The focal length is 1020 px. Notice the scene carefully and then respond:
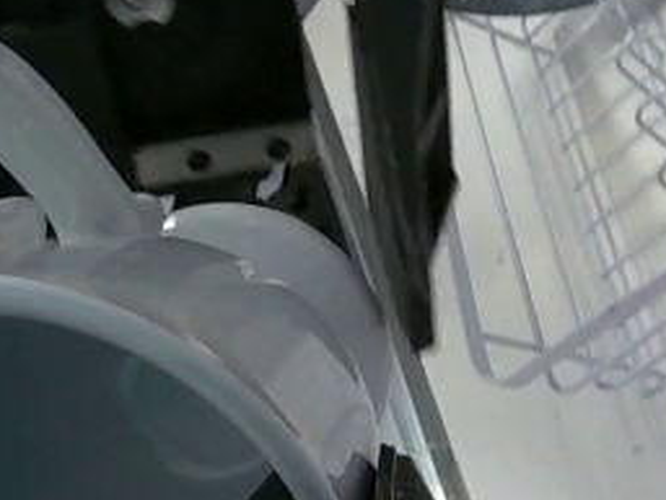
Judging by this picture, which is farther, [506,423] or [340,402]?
[506,423]

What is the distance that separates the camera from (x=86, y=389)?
6.60 inches

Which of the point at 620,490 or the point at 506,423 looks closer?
the point at 620,490

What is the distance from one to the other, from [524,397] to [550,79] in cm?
19.8

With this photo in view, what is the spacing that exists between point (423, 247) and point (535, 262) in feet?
1.31

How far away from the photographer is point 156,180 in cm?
25.7

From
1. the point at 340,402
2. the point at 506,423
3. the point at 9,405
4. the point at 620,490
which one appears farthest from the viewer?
the point at 506,423

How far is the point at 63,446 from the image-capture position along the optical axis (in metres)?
0.17

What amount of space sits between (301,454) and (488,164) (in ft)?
1.80

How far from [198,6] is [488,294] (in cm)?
39.5

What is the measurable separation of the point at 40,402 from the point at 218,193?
0.11 metres

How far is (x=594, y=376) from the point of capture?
517mm

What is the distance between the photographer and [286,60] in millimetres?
256

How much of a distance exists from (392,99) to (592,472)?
1.154ft

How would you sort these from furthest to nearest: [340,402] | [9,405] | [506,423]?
[506,423] → [9,405] → [340,402]

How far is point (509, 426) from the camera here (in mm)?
562

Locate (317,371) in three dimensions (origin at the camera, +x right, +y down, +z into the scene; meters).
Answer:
(-0.002, 0.016, 0.134)

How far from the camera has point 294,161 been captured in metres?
0.26

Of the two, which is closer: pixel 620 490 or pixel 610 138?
pixel 620 490

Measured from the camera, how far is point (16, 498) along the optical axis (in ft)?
0.53

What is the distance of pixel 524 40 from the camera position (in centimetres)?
62.2

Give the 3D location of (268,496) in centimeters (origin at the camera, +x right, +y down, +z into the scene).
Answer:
(-0.8, 3.0, 12.1)

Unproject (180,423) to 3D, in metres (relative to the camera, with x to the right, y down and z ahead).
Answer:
(-0.026, 0.030, 0.173)
